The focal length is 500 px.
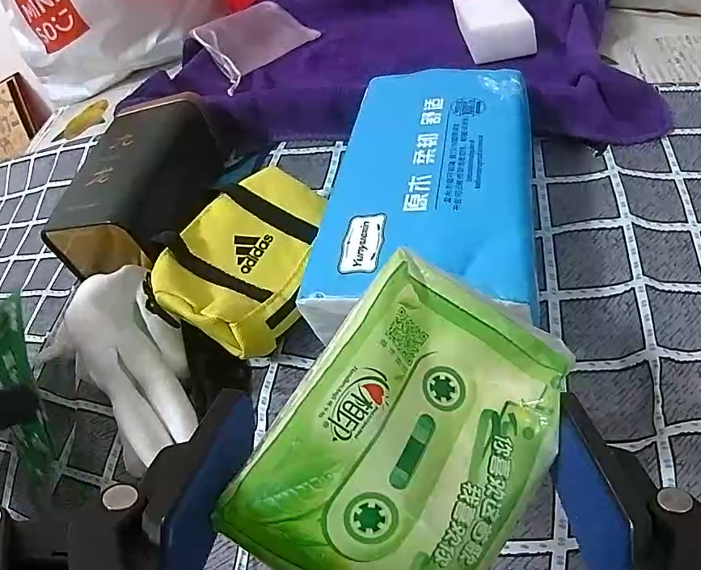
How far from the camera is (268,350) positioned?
0.221 metres

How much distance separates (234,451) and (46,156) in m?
0.459

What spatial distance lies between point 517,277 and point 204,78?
348mm

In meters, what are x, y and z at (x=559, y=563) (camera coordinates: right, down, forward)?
(0.072, 0.101, 0.146)

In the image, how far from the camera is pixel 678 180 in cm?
23.4

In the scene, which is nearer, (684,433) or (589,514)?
(589,514)

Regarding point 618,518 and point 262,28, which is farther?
point 262,28

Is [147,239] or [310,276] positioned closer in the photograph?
[310,276]

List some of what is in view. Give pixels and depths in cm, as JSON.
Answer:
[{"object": "yellow pouch", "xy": [234, 269], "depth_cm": 24.4}, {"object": "light green tissue pack", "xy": [395, 446], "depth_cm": 9.3}, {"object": "blue tissue pack", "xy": [435, 198], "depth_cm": 19.2}, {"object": "purple towel", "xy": [388, 42], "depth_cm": 39.7}, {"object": "grey blanket", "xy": [671, 238], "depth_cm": 21.5}, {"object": "white sponge", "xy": [493, 26], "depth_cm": 31.8}]

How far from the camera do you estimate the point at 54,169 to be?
1.352 feet

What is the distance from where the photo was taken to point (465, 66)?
345mm

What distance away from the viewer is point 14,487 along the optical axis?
231 mm

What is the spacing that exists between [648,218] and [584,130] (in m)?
0.068

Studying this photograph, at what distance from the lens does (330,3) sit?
440mm

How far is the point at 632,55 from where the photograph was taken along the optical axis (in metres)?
0.320

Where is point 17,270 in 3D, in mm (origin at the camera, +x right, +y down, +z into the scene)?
(-286, -10, 356)

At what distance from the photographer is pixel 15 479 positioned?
234 mm

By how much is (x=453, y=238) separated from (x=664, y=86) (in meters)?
0.228
